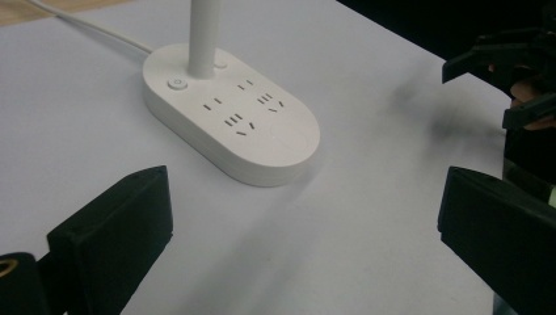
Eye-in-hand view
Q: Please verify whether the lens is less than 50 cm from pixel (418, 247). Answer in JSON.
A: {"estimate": true}
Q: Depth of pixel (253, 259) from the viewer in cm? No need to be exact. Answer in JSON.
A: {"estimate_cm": 20}
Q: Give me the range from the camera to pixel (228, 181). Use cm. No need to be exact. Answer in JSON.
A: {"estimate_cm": 23}
